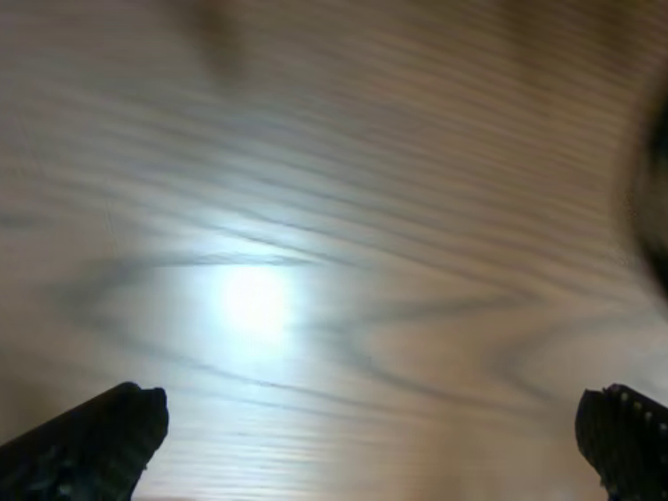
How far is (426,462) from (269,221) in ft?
0.610

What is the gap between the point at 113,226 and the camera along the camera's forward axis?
0.180 meters

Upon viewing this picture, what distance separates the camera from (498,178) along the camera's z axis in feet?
0.611

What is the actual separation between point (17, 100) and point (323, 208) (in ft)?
0.353

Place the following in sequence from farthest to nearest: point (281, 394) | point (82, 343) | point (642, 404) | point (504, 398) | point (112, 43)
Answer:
1. point (504, 398)
2. point (281, 394)
3. point (82, 343)
4. point (112, 43)
5. point (642, 404)

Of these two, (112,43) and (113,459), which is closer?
(113,459)

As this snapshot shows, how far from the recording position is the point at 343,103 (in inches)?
6.52

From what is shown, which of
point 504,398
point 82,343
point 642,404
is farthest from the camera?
point 504,398

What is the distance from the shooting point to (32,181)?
0.169m

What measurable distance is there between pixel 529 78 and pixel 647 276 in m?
0.131

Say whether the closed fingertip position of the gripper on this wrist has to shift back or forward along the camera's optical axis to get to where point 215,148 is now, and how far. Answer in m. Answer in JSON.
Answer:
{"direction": "forward", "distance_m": 0.074}

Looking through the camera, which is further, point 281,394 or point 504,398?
point 504,398

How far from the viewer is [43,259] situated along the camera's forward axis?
18.4 centimetres

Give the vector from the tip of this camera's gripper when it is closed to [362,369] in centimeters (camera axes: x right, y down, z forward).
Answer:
(0.7, 2.7, 13.5)

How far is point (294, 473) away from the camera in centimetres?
26.3

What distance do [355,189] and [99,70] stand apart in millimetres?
96

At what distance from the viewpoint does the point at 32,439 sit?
73 mm

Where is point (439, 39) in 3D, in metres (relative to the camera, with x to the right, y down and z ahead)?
(0.038, -0.075, 0.158)

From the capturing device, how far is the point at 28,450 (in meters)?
0.070

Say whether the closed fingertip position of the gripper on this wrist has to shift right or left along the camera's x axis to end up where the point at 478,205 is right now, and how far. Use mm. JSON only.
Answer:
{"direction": "right", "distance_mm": 55}

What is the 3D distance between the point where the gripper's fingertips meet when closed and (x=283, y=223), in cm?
10.5

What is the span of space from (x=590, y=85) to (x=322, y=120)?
0.353 feet

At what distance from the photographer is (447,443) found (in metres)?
0.266

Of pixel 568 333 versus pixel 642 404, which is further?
pixel 568 333

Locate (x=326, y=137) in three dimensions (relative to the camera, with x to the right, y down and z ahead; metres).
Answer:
(-0.003, -0.043, 0.171)

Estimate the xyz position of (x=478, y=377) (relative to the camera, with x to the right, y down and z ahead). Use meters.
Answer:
(0.079, 0.070, 0.242)
